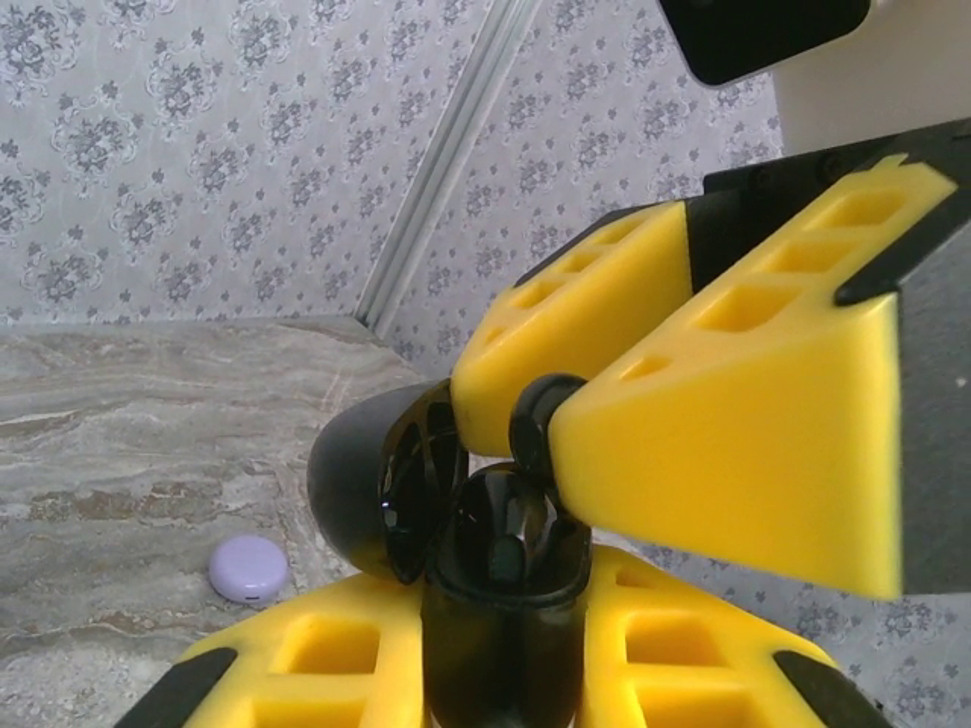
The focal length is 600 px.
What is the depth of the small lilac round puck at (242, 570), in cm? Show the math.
Actual span ≈ 4.8 cm
Edge pixels: (210, 570), (287, 570)
Span in pixels = 287 - 210 = 77 px
Depth = focal length · actual span / span in pixels = 600 · 4.8 / 77 = 37.4 cm
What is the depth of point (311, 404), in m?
0.620
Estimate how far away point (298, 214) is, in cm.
71.8
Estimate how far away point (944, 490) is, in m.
0.065
